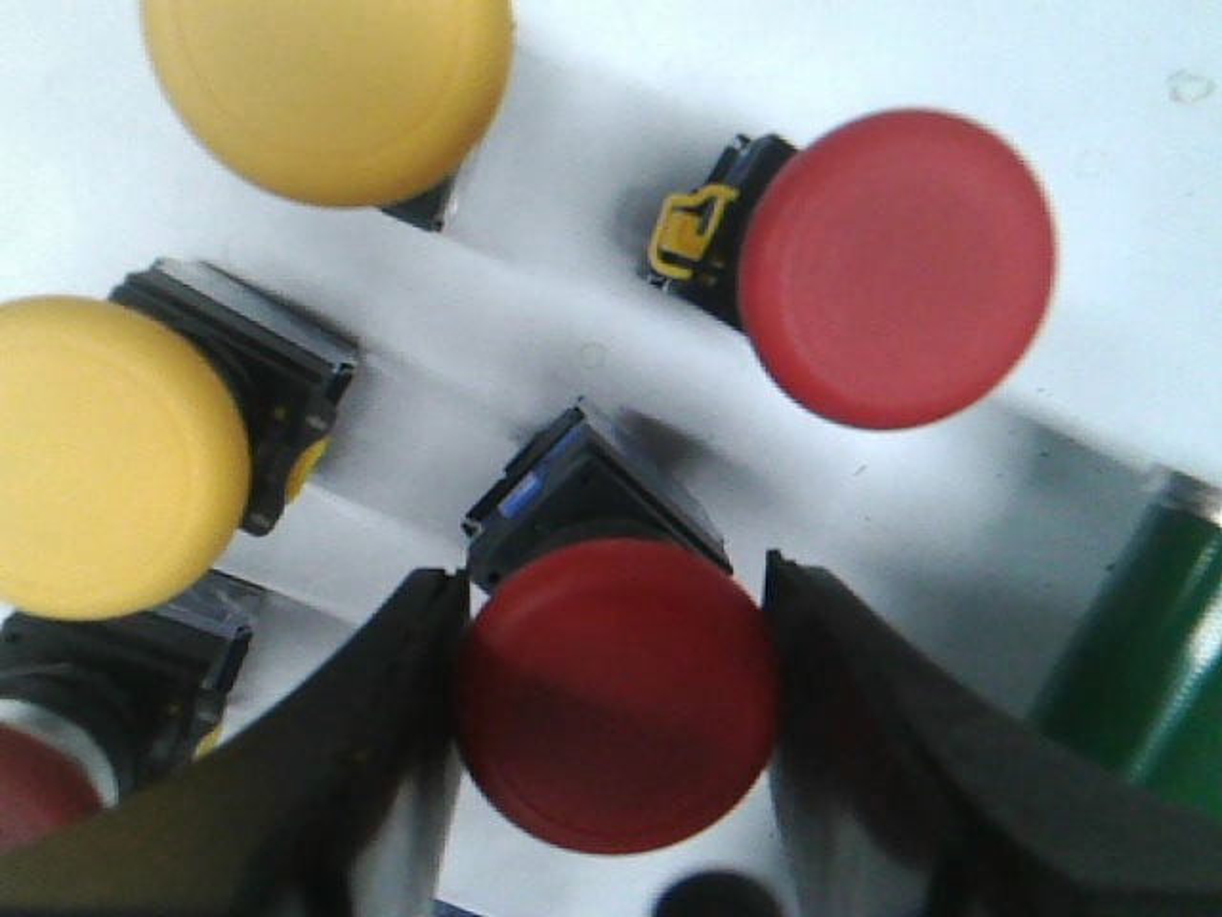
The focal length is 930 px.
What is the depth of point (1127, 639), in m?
0.138
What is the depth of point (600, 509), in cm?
15.0
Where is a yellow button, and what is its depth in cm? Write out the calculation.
Position in the image: (346, 104)
Edges: (174, 103), (497, 103)
Apparent size = 497 - 174 = 323 px
Physical size: about 3.4 cm
Depth = focal length * physical size / apparent size = 930 * 3.4 / 323 = 9.8 cm
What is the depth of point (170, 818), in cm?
6.6
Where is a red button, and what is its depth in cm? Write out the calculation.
Position in the image: (898, 262)
Edges: (896, 111), (896, 426)
Apparent size = 426 - 111 = 315 px
Physical size: about 3.7 cm
Depth = focal length * physical size / apparent size = 930 * 3.7 / 315 = 10.9 cm
